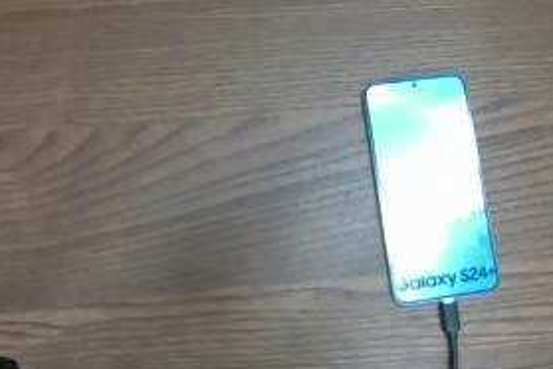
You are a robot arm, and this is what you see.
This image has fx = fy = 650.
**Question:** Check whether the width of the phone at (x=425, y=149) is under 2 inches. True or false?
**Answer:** false

